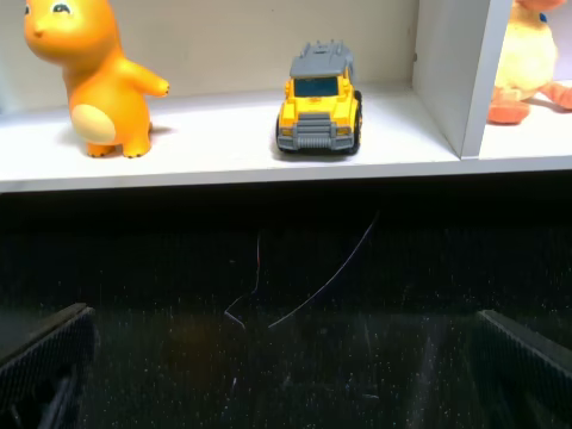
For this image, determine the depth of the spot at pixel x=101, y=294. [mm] 333 millimeters
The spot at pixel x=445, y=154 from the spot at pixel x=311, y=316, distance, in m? 0.160 meters
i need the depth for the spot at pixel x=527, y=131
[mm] 323 millimeters
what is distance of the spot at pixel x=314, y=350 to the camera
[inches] 10.8 inches
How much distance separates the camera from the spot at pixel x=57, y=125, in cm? 42.4 centimeters
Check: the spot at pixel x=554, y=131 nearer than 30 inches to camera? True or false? true
